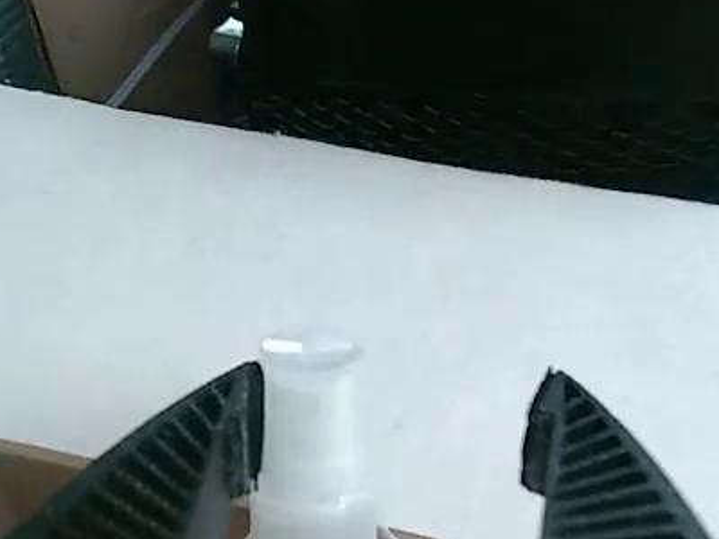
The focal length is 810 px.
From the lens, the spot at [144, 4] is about 1.339 meters away.
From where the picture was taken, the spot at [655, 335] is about 0.337 meters away.
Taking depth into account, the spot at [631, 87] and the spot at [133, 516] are 0.471 meters apart.
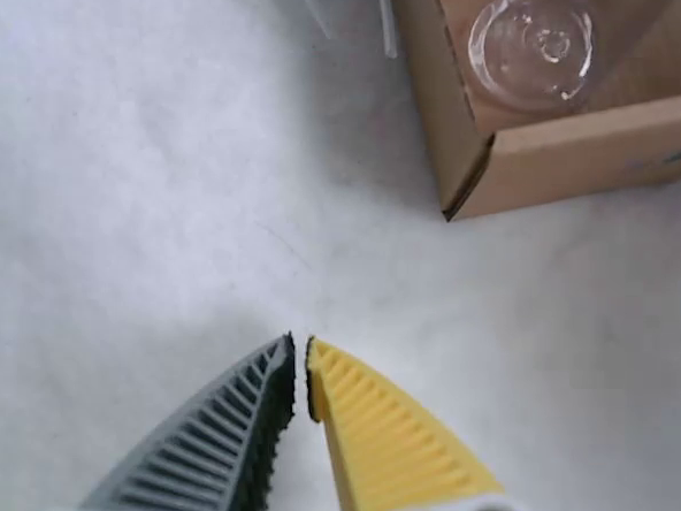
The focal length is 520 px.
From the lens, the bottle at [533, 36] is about 0.159 meters away.
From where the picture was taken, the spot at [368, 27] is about 0.164 meters away.
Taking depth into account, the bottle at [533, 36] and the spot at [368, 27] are 0.050 meters apart.
